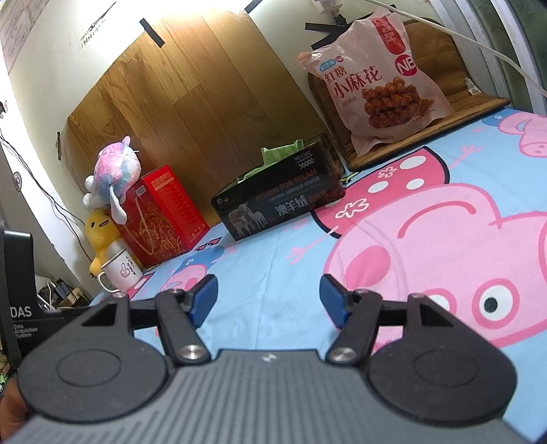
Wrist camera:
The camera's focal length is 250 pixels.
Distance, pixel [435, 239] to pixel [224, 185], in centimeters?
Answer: They're about 52 cm apart.
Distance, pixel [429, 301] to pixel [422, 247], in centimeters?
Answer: They're about 12 cm apart.
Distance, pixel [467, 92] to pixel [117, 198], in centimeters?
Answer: They're about 85 cm apart.
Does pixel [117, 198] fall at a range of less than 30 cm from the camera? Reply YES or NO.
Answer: NO
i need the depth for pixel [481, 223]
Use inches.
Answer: Close to 6 in.
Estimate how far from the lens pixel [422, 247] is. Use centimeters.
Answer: About 17 cm.
